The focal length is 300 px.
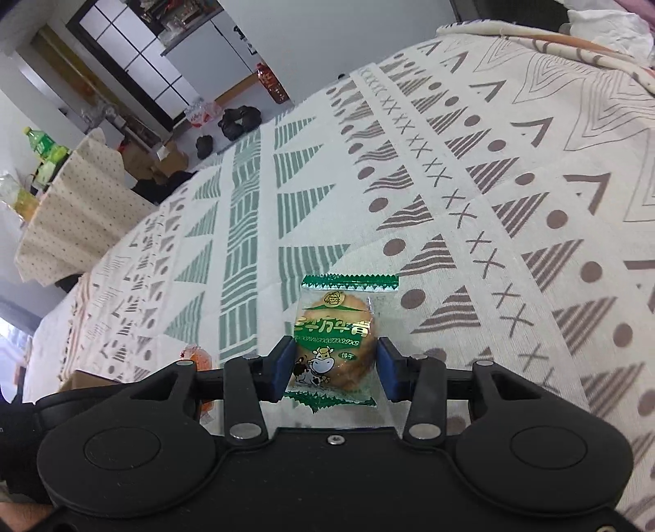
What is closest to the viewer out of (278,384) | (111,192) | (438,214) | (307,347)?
(278,384)

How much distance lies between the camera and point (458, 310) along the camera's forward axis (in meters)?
0.186

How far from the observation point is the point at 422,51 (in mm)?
356

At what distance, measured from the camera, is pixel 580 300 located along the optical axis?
142mm

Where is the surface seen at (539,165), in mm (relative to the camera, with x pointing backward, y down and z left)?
(-194, -83, -164)

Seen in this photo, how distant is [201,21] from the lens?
162.8 cm

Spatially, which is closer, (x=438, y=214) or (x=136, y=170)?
(x=438, y=214)

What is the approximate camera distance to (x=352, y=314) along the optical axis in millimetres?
130

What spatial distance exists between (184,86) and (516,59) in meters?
3.220

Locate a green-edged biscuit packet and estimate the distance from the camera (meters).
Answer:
(333, 339), 0.126 meters

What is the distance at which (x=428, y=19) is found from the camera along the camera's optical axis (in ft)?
3.331

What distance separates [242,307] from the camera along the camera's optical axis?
0.282m

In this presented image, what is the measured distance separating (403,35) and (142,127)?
2.730 metres

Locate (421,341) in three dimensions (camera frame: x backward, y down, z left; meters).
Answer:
(-0.188, 0.046, -0.055)

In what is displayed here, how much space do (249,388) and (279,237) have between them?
0.239 m

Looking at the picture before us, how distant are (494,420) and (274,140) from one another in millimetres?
447

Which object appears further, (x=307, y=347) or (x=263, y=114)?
(x=263, y=114)

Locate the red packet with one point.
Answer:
[197,355]

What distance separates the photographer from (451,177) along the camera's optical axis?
235 mm
